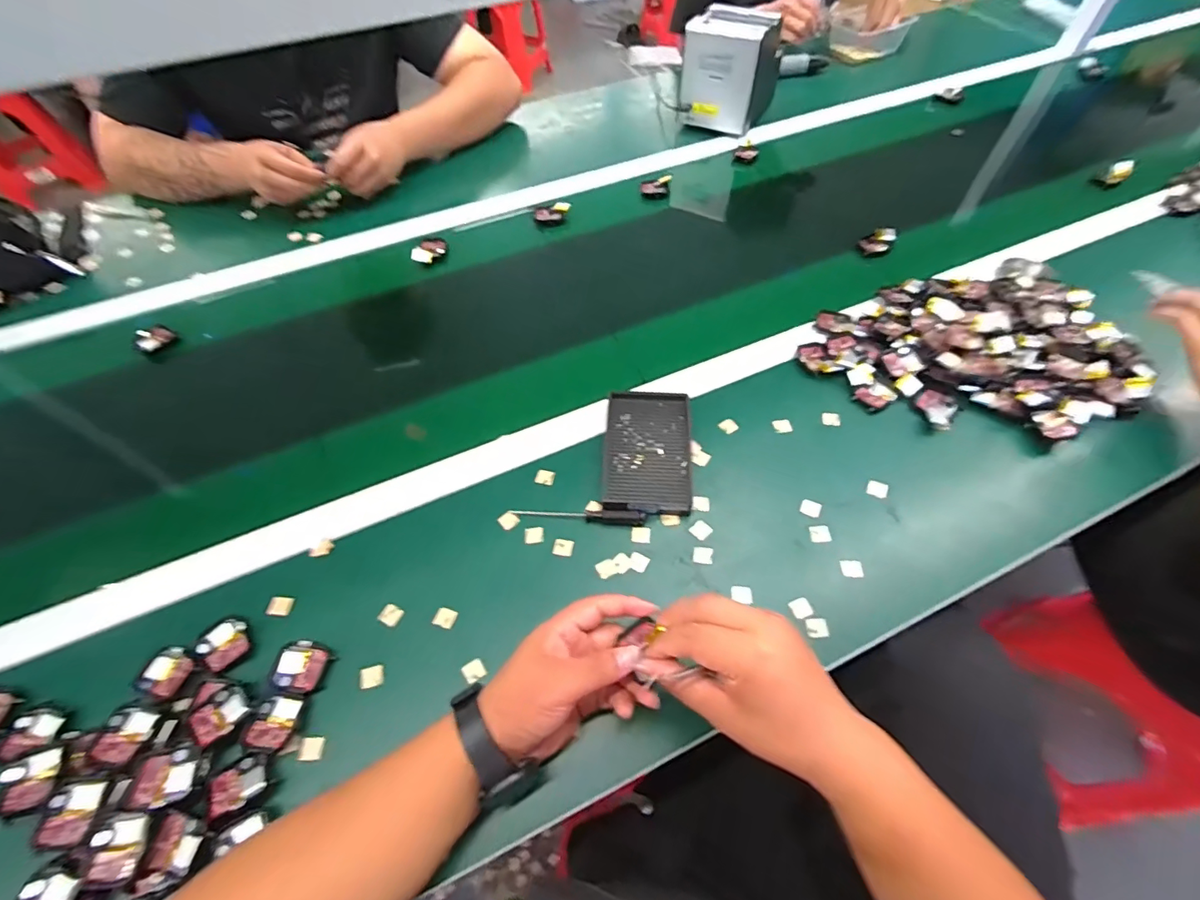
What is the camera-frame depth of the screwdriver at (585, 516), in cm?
50.5
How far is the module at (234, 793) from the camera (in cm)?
38.3
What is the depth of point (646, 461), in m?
0.525
